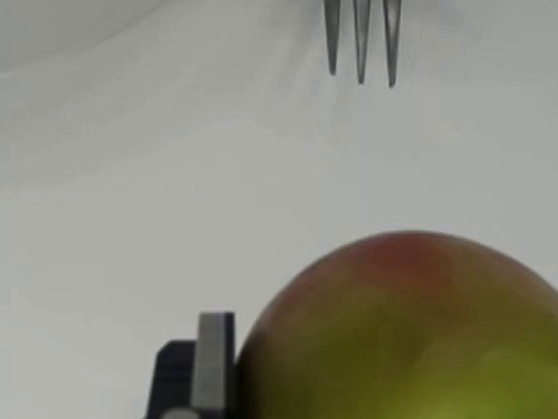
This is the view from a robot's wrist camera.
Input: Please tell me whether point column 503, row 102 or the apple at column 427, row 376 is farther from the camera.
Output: Point column 503, row 102 sits farther back.
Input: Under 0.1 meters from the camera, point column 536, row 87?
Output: No.
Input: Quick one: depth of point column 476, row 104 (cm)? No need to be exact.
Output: 28 centimeters or so.
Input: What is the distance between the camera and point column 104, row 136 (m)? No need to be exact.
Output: About 0.26 meters from the camera.
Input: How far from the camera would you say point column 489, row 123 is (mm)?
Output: 279 millimeters from the camera.
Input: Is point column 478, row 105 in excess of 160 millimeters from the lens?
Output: Yes.
